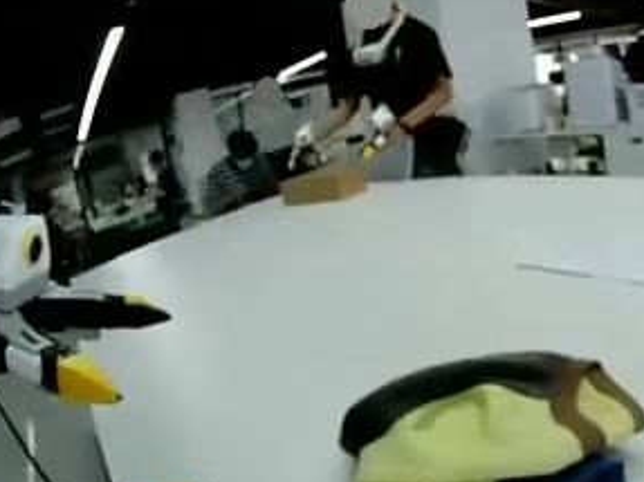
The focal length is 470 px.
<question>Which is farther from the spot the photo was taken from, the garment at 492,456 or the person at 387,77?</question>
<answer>Looks like the person.</answer>
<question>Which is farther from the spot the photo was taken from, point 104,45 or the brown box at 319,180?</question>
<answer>Looks like point 104,45.</answer>
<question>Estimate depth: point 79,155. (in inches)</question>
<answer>About 205.6 in from the camera.</answer>
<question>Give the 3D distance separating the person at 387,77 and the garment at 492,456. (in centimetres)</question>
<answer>Just about 164.7 cm.</answer>
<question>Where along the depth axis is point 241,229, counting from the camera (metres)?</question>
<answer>Depth: 1.522 m.</answer>
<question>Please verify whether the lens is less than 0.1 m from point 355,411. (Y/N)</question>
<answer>N</answer>
